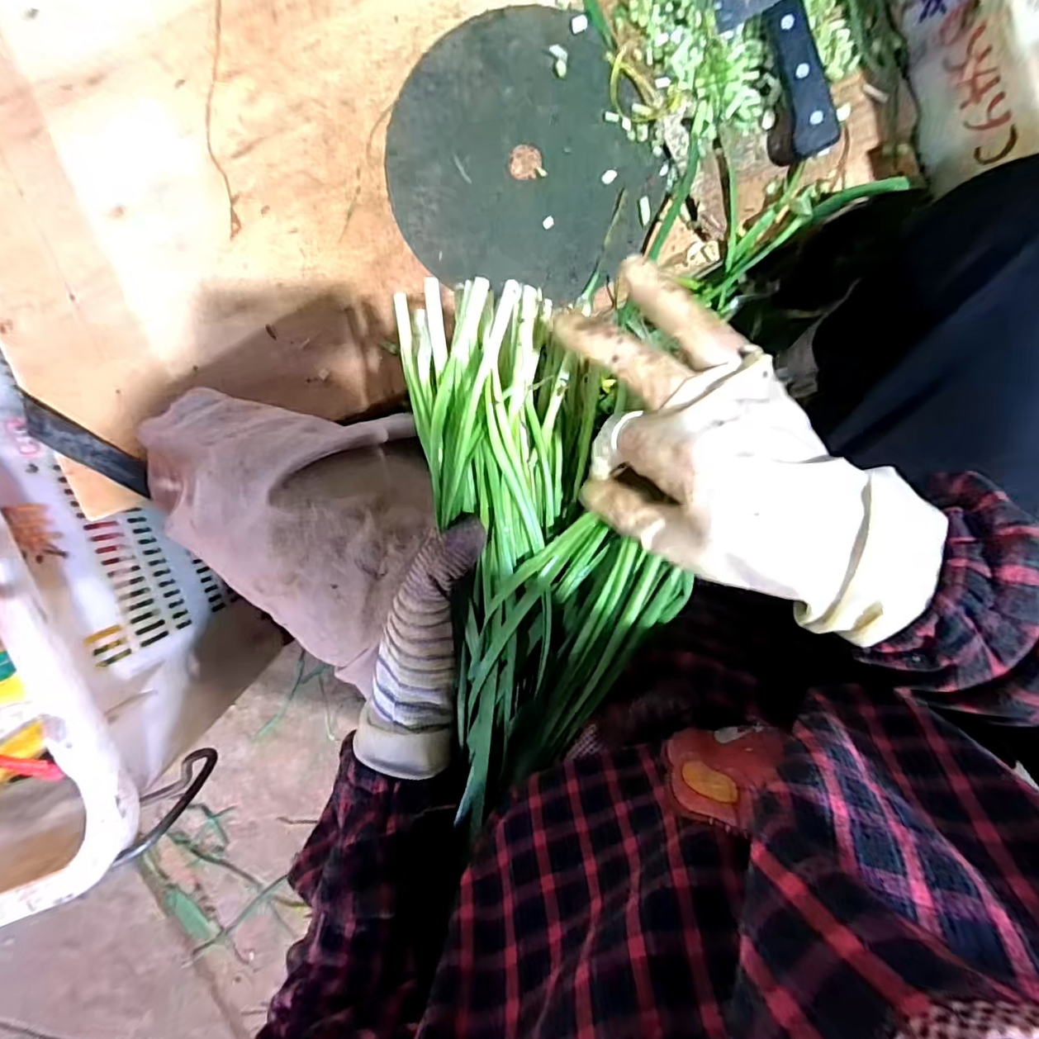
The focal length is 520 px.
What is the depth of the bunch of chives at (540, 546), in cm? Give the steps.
Edge pixels: (430, 277), (492, 798)
Real size ~ 28.8 cm
Size in pixels = sqrt((492 - 430)**2 + (798 - 277)**2) = 525 px
Depth = focal length * real size / size in pixels = 520 * 28.8 / 525 = 28.5 cm
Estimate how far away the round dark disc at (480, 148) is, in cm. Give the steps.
Edge pixels: (556, 7), (556, 303)
Real size ~ 22.8 cm
Size in pixels = 303 - 7 = 296 px
Depth = focal length * real size / size in pixels = 520 * 22.8 / 296 = 40.1 cm
